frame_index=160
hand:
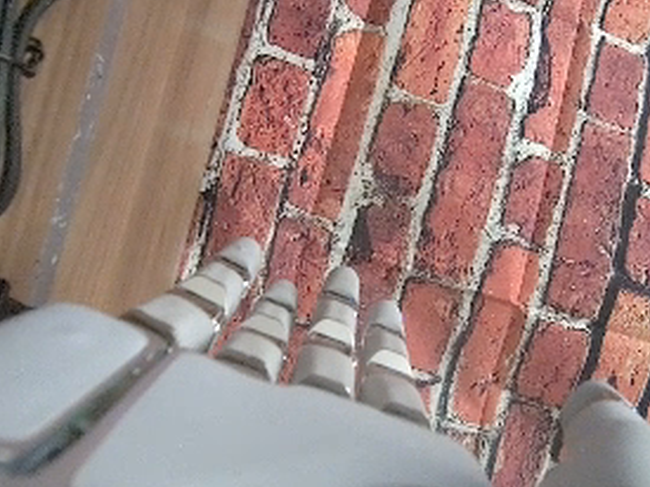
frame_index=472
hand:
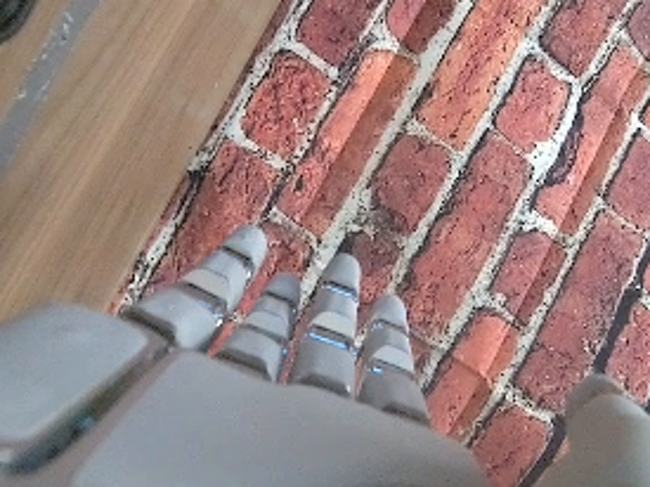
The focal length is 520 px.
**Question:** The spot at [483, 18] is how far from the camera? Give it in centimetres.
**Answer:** 51.4

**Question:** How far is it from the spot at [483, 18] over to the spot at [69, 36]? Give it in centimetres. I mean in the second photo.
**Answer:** 41.0

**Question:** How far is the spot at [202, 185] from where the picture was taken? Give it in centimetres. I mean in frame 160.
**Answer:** 52.3

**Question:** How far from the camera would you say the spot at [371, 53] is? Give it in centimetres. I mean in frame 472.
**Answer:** 51.1

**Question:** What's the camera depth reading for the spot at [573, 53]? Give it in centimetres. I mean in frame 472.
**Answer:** 52.4

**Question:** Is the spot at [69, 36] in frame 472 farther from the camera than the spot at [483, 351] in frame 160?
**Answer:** nope

